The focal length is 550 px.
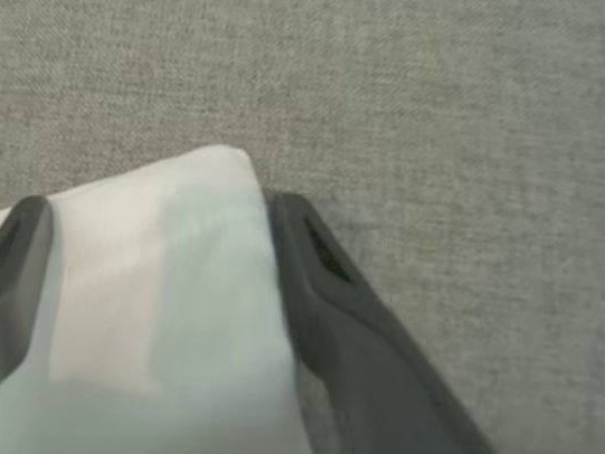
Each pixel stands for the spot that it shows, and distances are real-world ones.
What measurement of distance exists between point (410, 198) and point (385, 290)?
0.018m

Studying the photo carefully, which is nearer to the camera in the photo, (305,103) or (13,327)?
(13,327)

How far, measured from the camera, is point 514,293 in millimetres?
118

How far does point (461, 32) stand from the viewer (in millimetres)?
125

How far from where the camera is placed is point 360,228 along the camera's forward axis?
0.113 metres

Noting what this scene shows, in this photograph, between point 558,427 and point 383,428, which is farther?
point 558,427

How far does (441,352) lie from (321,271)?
3.4cm

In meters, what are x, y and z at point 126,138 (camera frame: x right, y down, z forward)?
(-0.034, -0.017, 0.105)

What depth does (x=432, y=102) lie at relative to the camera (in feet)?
0.396

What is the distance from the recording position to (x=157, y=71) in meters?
0.109

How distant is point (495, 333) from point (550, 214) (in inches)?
1.02

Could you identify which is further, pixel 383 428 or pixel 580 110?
pixel 580 110

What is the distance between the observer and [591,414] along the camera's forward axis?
0.389 ft

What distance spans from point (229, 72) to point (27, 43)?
43 mm

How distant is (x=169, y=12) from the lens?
0.112 meters

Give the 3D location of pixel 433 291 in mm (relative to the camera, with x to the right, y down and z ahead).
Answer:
(23, 11, 115)

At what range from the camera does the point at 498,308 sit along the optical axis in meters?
0.117

